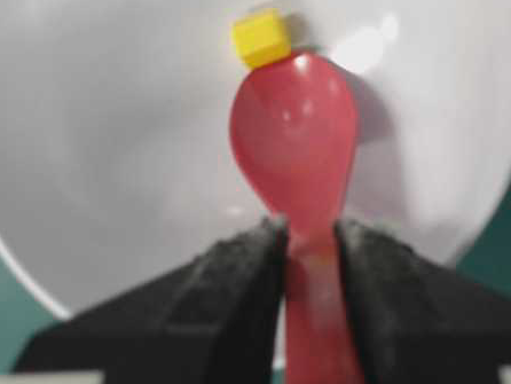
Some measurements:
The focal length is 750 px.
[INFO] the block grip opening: 0.6 in
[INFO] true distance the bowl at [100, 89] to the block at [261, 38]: 2.0 in
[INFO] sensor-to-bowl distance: 8.9 in
